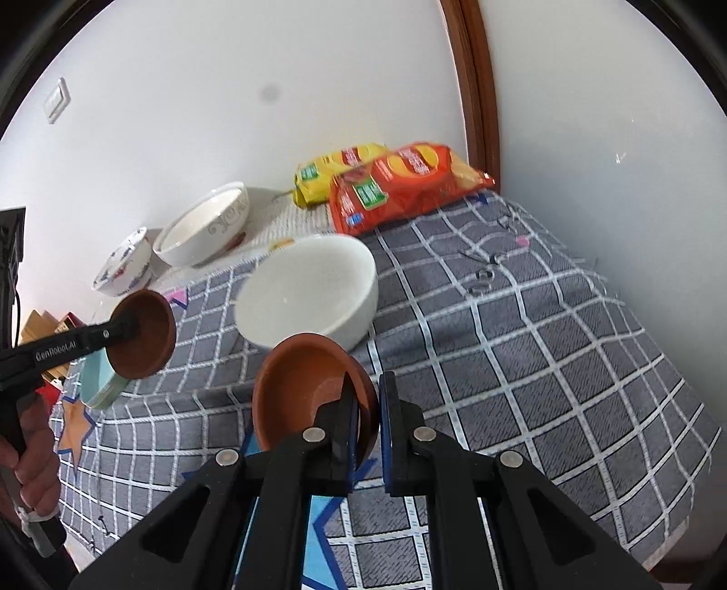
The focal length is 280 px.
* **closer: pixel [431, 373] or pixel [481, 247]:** Pixel [431, 373]
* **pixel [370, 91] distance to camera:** 15.5 in
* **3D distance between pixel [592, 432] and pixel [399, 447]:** 6.3 in
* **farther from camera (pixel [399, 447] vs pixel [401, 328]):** Pixel [401, 328]
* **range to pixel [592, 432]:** 5.2 in
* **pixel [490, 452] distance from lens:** 6.0 in
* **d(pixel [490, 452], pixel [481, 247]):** 7.7 in
